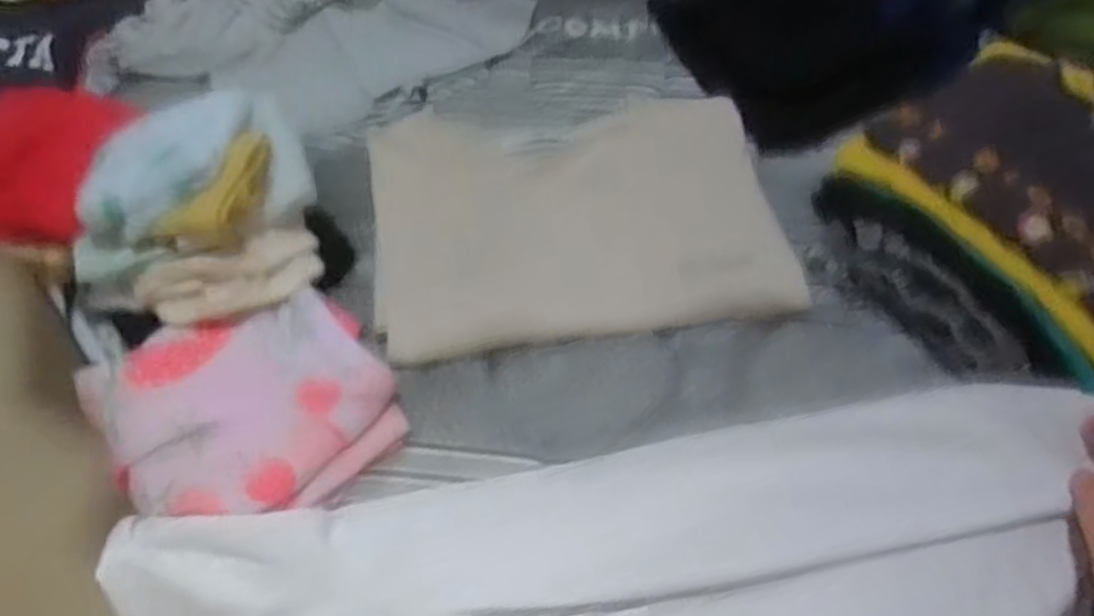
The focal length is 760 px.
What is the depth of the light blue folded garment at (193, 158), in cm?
53.7
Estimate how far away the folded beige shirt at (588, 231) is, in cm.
59.0
